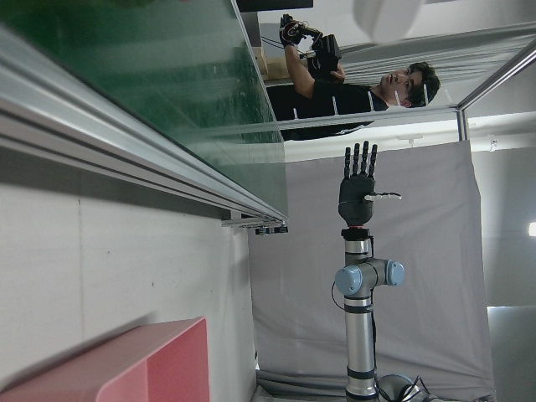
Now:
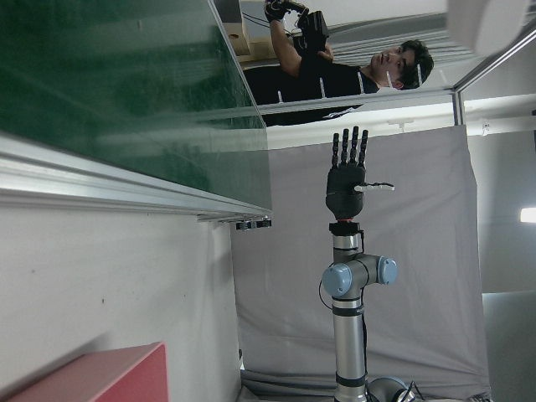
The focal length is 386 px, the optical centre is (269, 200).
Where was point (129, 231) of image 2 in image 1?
[171, 228]
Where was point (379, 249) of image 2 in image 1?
[388, 254]
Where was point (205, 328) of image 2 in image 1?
[227, 324]
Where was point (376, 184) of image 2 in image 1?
[385, 194]
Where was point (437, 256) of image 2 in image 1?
[443, 264]
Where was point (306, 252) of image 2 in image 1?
[318, 258]
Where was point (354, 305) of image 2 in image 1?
[364, 303]
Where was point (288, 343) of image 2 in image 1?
[301, 345]
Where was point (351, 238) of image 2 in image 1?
[361, 243]
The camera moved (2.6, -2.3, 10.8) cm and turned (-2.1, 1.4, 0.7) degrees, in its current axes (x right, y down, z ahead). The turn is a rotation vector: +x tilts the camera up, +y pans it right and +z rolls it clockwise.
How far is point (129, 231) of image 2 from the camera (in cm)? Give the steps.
Match in image 1: (171, 228)
Lens distortion: small
Without the rotation = (171, 228) rotated by (2.1, -1.4, -0.7) degrees = (161, 215)
Parallax in x = 161 − 129 = 32 px
Pixels from centre = 161 − 269 = -108 px
Depth = (focal length × move right − pixels from centre × move ahead) ÷ parallax = (386 × 2.6 − (-108) × 10.8) ÷ 32 = (1003.6 − (-1166.4)) ÷ 32 = 2170 ÷ 32 = 67.8 cm
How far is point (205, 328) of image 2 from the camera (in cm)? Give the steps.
Match in image 1: (227, 324)
Lens distortion: small
Without the rotation = (227, 324) rotated by (2.1, -1.4, -0.7) degrees = (219, 309)
Parallax in y = 309 − 328 = -19 px
Pixels from centre = 309 − 200 = 109 px
Depth = (focal length × move down − pixels from centre × move ahead) ÷ parallax = (386 × (-2.3) − 109 × 10.8) ÷ (-19) = (-887.8 − 1177.2) ÷ (-19) = -2065 ÷ (-19) = 108.7 cm
